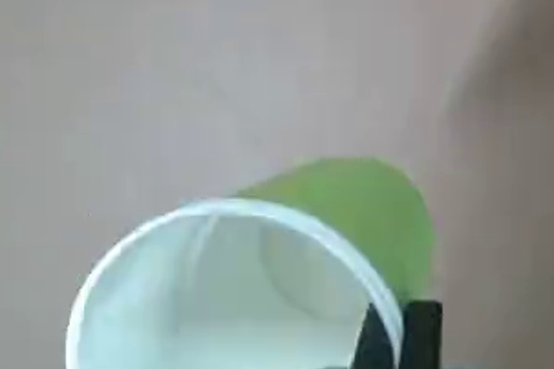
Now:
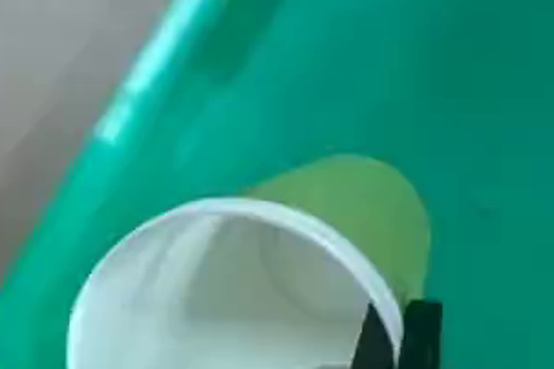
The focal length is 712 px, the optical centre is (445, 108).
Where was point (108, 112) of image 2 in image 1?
out of view
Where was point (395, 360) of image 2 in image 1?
on the gripper
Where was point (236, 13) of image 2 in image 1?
out of view
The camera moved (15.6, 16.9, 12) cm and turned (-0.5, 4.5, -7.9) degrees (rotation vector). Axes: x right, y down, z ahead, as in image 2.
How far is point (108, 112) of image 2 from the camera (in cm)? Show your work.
In image 1: out of view, so can't triangulate
Depth ≈ 24.8 cm
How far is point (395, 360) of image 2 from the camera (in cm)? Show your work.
In image 1: it moves with the camera, so can't triangulate
Depth ≈ 12.5 cm
